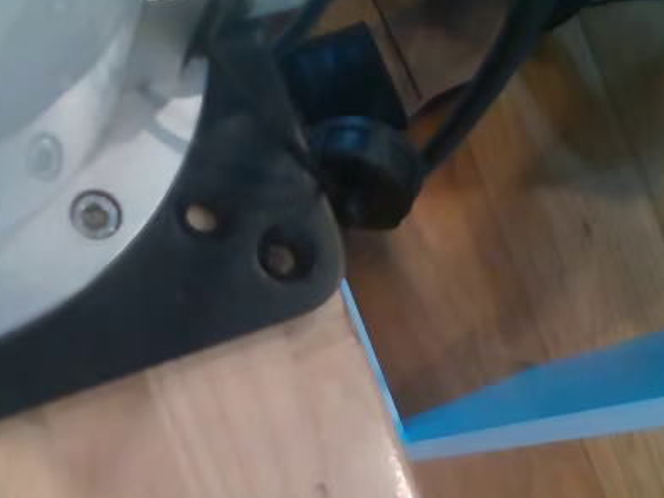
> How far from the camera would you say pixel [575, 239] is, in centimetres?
About 126.4 centimetres
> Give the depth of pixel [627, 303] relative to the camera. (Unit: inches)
About 49.9 inches
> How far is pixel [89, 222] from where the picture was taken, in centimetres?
About 15.9 centimetres
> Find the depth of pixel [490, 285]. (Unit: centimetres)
About 121.1 centimetres
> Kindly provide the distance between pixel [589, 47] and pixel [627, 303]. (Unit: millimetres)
About 327 millimetres
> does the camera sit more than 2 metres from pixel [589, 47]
No
